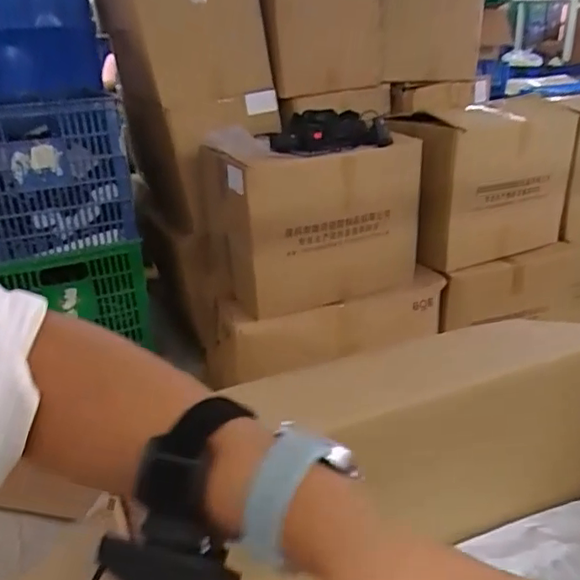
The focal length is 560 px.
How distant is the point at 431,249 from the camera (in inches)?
63.94

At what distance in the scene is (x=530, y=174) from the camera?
5.064 feet

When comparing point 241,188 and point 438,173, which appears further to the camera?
point 438,173

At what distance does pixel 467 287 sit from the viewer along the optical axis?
5.110ft

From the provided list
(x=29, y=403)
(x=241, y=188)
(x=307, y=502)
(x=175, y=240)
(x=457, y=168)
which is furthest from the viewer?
(x=175, y=240)

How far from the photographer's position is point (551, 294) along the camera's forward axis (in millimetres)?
1548

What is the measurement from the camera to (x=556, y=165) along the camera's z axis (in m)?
1.56

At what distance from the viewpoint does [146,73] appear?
1.84 m

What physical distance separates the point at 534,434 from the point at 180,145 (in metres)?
1.46

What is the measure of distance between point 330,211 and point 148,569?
114.5 centimetres

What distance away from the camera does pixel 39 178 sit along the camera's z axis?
148.4 cm

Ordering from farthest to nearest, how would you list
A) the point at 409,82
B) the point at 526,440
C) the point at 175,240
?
the point at 175,240
the point at 409,82
the point at 526,440

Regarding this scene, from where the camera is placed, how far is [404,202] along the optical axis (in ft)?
4.64

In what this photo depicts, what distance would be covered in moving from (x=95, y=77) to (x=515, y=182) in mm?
1486

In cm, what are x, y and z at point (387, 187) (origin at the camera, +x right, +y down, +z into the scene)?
(24.1, -25.6, 138.8)

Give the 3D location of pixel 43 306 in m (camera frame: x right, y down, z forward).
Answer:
(-0.146, 0.010, 0.335)

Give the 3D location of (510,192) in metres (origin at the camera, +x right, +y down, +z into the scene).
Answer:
(0.611, -0.269, 1.543)

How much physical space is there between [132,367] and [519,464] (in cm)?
42.4

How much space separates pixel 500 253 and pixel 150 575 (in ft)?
5.17

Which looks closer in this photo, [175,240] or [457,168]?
[457,168]

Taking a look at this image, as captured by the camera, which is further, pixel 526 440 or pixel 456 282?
pixel 456 282

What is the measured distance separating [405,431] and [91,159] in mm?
1300

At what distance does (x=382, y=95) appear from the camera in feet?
5.91
